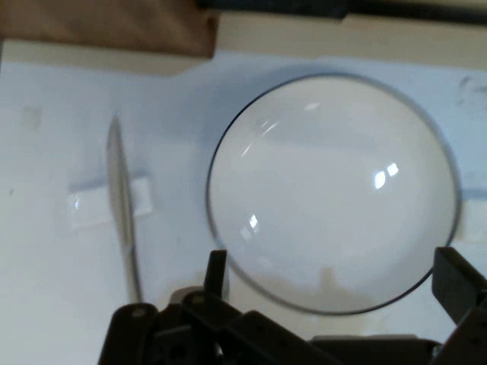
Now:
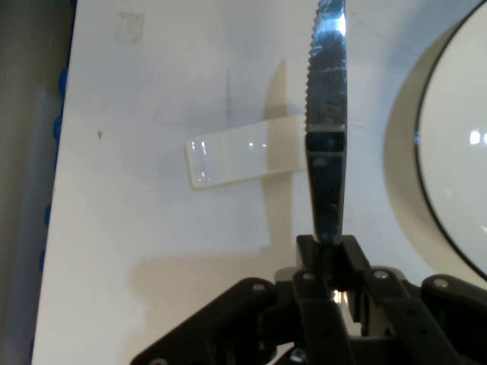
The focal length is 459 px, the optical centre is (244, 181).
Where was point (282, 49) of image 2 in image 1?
[135, 132]
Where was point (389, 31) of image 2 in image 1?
[205, 120]
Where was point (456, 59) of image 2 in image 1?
[234, 143]
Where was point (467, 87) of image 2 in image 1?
[248, 159]
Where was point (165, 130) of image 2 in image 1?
[55, 189]
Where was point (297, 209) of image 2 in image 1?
[146, 243]
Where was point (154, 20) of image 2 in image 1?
[48, 111]
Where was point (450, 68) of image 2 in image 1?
[230, 149]
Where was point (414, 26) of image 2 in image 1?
[221, 117]
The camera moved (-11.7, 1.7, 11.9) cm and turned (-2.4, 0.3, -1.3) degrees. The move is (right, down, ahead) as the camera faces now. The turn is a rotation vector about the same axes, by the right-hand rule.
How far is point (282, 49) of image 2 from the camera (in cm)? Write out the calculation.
In image 1: (135, 132)
Lens distortion: small
Corrected for the turn = (135, 132) rotated by (2.4, -0.3, 1.3) degrees = (133, 110)
Parallax in x = 133 - 282 = -149 px
Pixels from centre = 133 - 244 = -111 px
Depth = (focal length * move right - pixels from centre * move ahead) / parallax = (459 * (-11.7) - (-111) * 11.9) / (-149) = (-5370.3 - (-1320.9)) / (-149) = -4049.4 / (-149) = 27.2 cm
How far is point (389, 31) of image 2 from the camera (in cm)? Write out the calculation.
In image 1: (205, 120)
Lens distortion: small
Corrected for the turn = (205, 120) rotated by (2.4, -0.3, 1.3) degrees = (204, 99)
Parallax in x = 204 - 389 = -185 px
Pixels from centre = 204 - 244 = -40 px
Depth = (focal length * move right - pixels from centre * move ahead) / parallax = (459 * (-11.7) - (-40) * 11.9) / (-185) = (-5370.3 - (-476)) / (-185) = -4894.3 / (-185) = 26.5 cm
